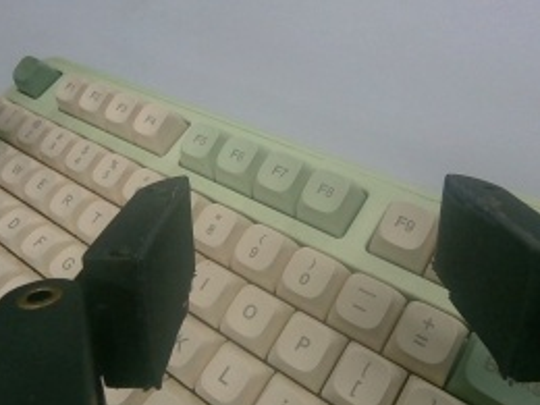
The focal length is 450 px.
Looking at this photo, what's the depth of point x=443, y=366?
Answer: 11 cm.
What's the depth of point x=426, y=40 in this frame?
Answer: 24 cm.
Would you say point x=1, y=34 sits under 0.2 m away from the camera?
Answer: Nope.
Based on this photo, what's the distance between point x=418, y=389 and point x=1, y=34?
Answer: 38 cm.
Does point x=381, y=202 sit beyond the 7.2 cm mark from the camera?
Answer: Yep.
